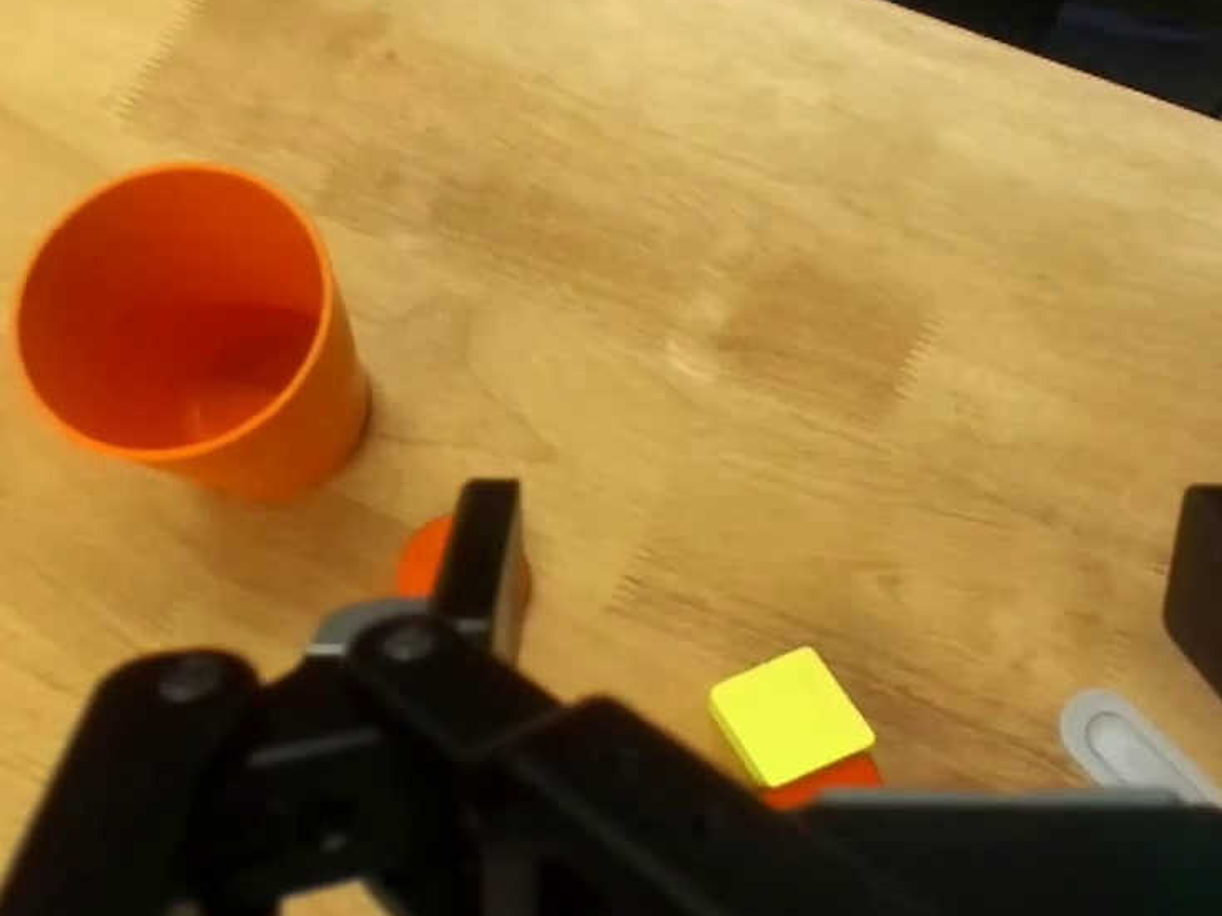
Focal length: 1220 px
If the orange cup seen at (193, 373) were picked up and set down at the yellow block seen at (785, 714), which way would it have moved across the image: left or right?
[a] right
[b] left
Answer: a
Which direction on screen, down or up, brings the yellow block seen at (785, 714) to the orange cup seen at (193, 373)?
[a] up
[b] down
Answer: a
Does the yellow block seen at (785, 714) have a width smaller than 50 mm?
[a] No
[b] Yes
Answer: b
